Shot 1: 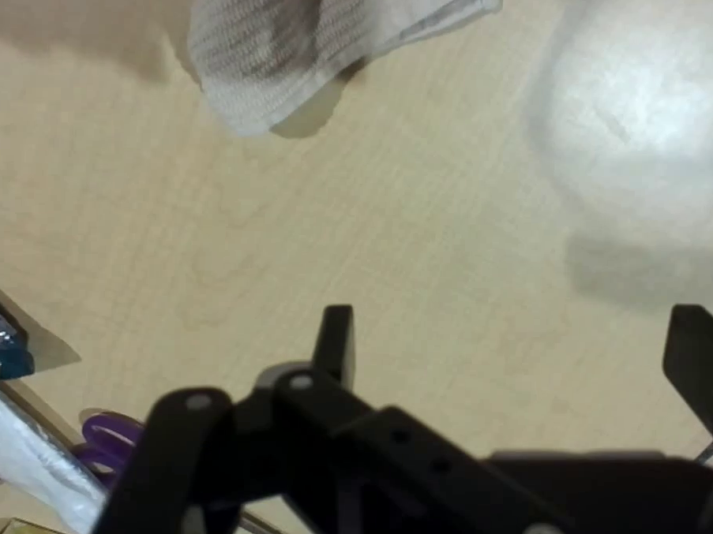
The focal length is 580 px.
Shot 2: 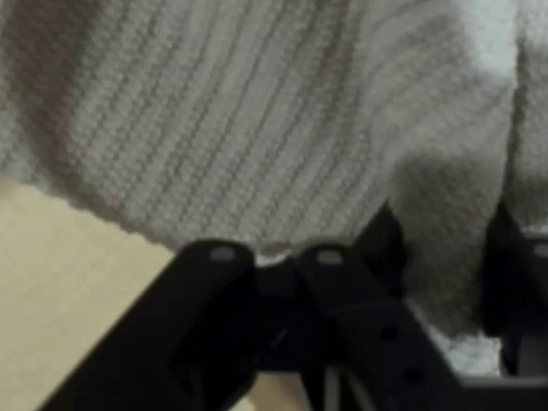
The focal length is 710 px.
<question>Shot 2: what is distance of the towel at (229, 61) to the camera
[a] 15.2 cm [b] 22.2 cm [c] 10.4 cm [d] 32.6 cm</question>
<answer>a</answer>
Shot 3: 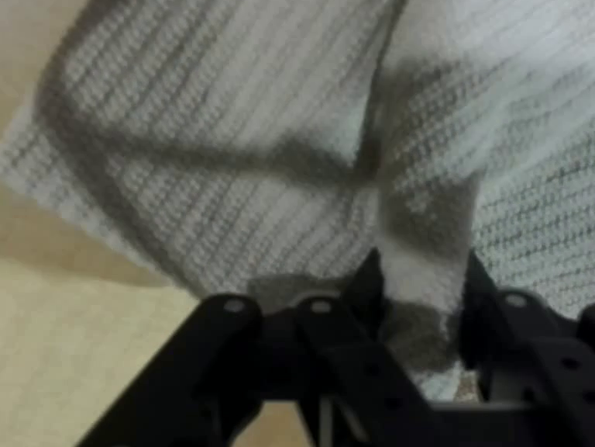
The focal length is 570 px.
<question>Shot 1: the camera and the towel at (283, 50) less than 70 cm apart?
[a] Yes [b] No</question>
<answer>a</answer>
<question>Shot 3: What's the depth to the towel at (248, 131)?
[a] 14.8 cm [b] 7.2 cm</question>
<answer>a</answer>
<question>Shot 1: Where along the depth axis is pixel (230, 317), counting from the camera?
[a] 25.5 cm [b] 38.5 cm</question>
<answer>b</answer>
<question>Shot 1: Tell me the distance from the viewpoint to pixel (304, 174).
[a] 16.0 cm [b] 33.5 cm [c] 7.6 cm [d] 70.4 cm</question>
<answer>b</answer>
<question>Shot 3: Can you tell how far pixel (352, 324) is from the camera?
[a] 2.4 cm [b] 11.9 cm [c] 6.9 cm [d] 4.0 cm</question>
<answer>b</answer>
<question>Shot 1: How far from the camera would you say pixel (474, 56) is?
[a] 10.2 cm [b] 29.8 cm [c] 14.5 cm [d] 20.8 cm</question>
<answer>b</answer>
